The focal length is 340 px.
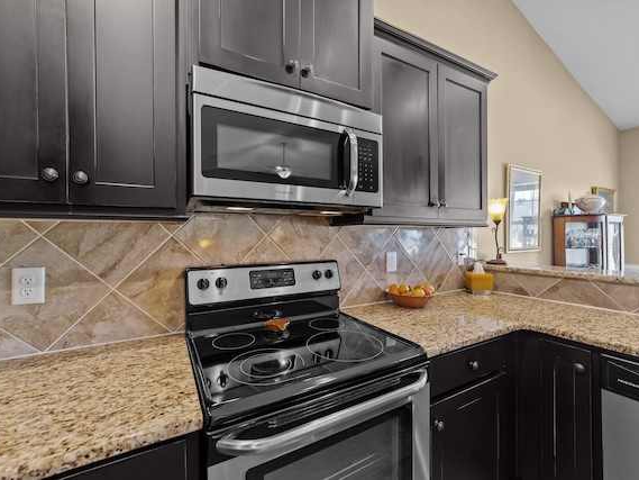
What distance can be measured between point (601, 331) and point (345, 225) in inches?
45.6

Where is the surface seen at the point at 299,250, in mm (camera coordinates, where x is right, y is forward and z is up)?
(-102, 1681, -50)

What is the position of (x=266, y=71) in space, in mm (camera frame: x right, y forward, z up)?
(-181, 1157, 576)

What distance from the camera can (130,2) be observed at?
3.11 feet

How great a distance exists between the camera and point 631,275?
70.1 inches

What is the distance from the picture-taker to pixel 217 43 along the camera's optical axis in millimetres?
1070

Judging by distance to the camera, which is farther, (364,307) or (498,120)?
(498,120)

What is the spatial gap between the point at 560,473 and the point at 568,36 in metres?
3.77

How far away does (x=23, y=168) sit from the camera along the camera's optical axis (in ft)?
2.68

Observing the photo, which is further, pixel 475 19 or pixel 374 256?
pixel 475 19

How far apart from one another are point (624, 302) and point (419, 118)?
54.4 inches

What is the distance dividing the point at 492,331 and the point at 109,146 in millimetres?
1535

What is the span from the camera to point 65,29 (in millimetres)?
862

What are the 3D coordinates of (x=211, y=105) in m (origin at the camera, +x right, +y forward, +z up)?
(-0.33, 1.03, 0.41)

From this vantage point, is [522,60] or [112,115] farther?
[522,60]

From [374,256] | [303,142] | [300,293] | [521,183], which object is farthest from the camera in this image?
[521,183]

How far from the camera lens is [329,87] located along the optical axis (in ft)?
4.27

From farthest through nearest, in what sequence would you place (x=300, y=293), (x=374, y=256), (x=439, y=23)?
(x=439, y=23)
(x=374, y=256)
(x=300, y=293)

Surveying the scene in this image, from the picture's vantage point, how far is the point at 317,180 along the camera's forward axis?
4.10 ft

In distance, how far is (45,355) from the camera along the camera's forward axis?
112cm

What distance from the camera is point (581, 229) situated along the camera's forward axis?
136 inches

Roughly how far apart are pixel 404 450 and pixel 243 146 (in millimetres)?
1137

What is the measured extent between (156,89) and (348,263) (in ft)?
3.97
